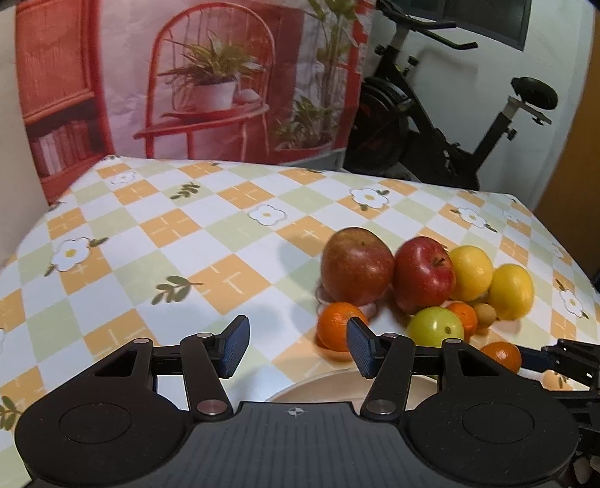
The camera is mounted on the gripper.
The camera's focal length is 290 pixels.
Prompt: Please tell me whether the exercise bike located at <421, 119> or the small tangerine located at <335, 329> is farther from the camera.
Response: exercise bike

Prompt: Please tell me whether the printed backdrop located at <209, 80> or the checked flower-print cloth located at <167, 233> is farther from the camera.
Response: printed backdrop

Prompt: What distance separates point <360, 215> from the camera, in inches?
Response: 14.0

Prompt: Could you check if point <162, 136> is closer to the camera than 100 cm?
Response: Yes

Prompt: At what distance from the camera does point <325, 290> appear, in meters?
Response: 0.253

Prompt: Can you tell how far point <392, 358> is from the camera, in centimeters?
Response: 8.6

